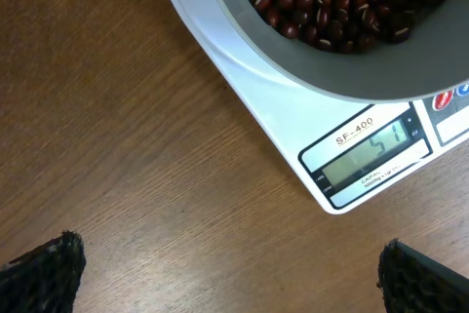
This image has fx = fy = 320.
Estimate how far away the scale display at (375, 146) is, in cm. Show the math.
True span ~ 5.2 cm
Edges: (327, 178), (405, 128)
Apparent span = sqrt((405 - 327)**2 + (178 - 128)**2) = 93 px
Distance from the camera = focal length * true span / apparent span = 320 * 5.2 / 93 = 17.9 cm
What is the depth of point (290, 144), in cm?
17.3
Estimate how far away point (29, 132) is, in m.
0.184
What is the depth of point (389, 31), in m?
0.126
